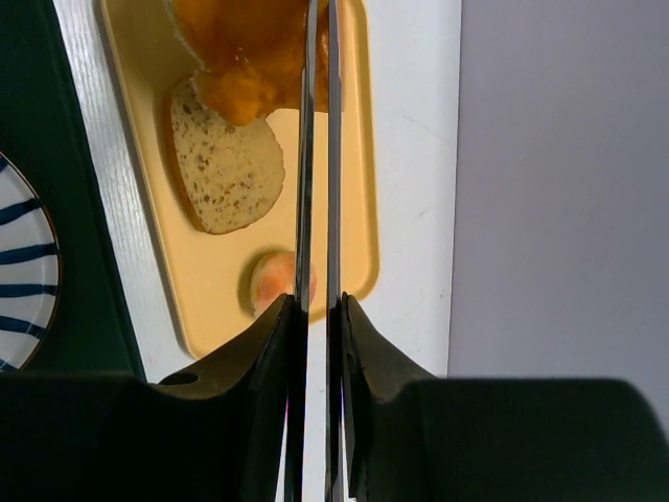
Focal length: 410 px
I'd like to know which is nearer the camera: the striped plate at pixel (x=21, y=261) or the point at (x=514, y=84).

Should be the striped plate at pixel (x=21, y=261).

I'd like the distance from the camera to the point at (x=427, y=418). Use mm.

Roughly 36 millimetres.

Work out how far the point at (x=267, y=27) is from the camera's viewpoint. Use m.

Maybe 0.203 metres.

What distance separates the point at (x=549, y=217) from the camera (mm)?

458 millimetres.

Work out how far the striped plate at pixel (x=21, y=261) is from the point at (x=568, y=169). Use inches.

19.1 inches

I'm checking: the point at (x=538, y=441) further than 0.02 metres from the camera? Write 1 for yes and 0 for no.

1

